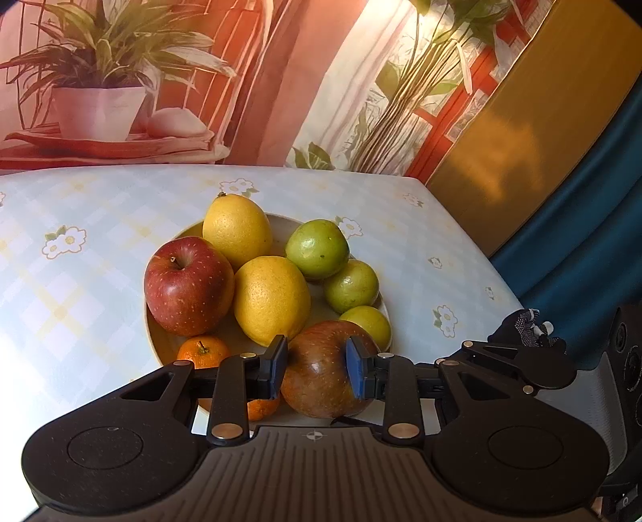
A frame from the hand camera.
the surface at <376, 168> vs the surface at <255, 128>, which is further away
surface at <376, 168>
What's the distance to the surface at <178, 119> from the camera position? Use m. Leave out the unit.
0.350
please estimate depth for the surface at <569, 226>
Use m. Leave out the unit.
0.546
